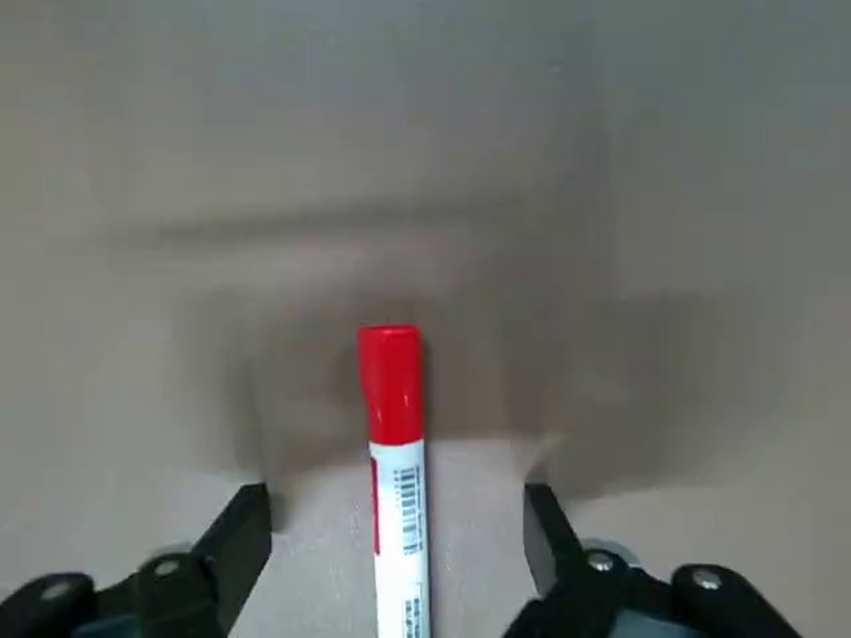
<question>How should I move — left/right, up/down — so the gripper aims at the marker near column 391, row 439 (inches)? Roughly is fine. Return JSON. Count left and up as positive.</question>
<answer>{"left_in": 0, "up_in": 1}</answer>
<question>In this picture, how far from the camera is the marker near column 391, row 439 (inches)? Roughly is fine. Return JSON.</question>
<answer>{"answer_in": 5}</answer>
